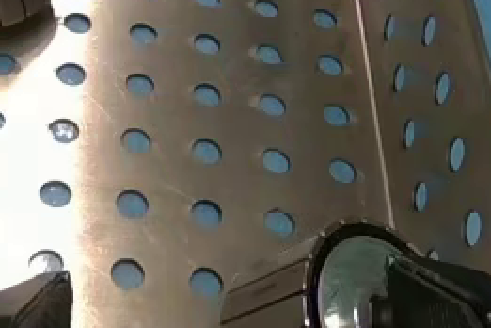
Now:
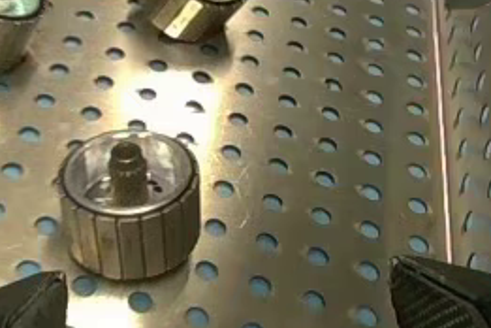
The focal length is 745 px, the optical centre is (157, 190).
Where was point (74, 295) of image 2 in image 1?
out of view
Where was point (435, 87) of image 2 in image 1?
out of view
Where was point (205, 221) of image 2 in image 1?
out of view
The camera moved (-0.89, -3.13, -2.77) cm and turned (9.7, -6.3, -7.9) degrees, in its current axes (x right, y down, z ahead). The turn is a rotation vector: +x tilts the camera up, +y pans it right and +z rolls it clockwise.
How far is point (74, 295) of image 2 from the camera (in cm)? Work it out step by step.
Same point in image 1: out of view, so can't triangulate
Depth ≈ 18.7 cm
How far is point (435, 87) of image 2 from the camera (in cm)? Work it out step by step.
Same point in image 1: out of view, so can't triangulate
Depth ≈ 26.9 cm
